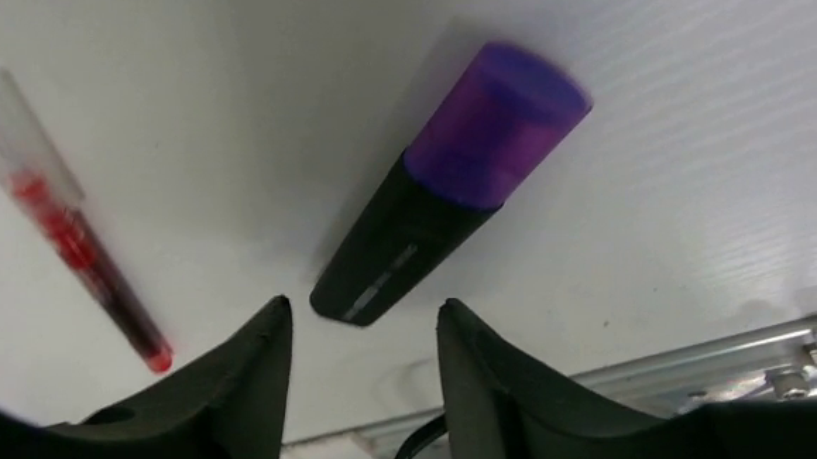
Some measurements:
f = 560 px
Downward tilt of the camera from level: 39 deg
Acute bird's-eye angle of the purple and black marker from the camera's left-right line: 59 deg
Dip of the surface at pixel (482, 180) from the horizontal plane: 2 deg
